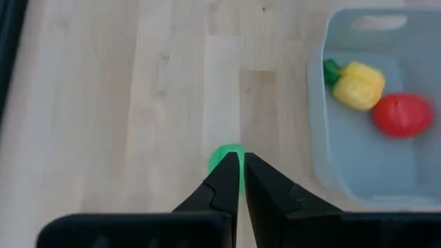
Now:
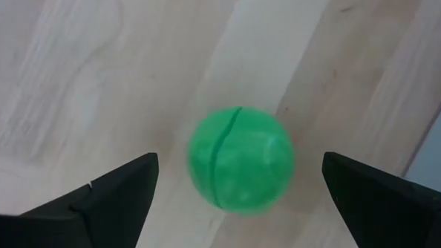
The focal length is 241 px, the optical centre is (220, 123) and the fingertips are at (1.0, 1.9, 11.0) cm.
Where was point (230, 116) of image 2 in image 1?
[219, 152]
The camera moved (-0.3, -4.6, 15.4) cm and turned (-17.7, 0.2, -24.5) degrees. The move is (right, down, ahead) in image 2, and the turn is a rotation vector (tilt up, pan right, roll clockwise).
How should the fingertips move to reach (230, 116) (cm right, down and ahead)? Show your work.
In image 1: (219, 152)
Lens distortion: small
With the camera's turn undone = (219, 152) rotated by (17.7, -0.2, 24.5) degrees = (222, 76)
Disparity in y = 76 − 116 = -40 px
Pixels from centre = 76 − 123 = -47 px
Depth = (focal length × move down − pixels from centre × move ahead) ÷ disparity = (241 × (-4.6) − (-47) × 15.4) ÷ (-40) = (-1108.6 − (-723.8)) ÷ (-40) = -384.8 ÷ (-40) = 9.6 cm
Right of the camera = (x − centre x) × depth ÷ focal length = (230 − 220) × 9.6 ÷ 241 = 0.4 cm
Down from the camera = (y − centre y) × depth ÷ focal length = (116 − 123) × 9.6 ÷ 241 = -0.3 cm
From the fingertips = (right, down, depth) − fingertips = (0.4, -0.3, 9.6) − (1.0, 1.9, 11.0) = (-0.6, -2.2, -1.4) cm
Between the fingers? no
